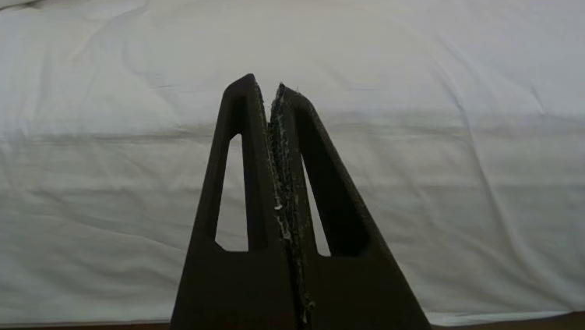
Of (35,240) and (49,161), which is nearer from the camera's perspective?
(49,161)

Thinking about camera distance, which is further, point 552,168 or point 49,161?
point 552,168

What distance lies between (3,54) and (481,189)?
15.98 inches

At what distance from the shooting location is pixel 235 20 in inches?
17.44

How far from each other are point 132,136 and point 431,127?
0.228m

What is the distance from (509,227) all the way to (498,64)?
5.44 inches

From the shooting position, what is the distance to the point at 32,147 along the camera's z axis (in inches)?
14.31

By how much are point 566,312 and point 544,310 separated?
0.084 ft

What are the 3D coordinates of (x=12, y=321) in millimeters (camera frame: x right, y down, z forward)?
(-270, 151, 465)

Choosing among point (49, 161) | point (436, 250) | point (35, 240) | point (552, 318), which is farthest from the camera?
point (552, 318)

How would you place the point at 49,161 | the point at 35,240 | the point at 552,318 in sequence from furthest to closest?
1. the point at 552,318
2. the point at 35,240
3. the point at 49,161

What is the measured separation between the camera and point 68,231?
408 mm

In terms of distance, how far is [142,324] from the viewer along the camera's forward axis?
0.494 meters

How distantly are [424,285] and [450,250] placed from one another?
48mm

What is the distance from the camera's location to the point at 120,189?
0.386 meters

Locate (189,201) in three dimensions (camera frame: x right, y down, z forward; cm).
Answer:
(-8.3, 2.9, 39.7)

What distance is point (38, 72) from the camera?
0.380 meters

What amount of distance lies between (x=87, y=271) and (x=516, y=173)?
1.224 ft

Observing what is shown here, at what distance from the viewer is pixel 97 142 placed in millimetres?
367

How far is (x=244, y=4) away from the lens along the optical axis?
1.539 feet

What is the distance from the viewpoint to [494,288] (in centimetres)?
49.9

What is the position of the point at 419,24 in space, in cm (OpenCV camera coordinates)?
(11.1, -12.5, 45.1)

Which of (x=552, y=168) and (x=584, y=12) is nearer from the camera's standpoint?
(x=552, y=168)
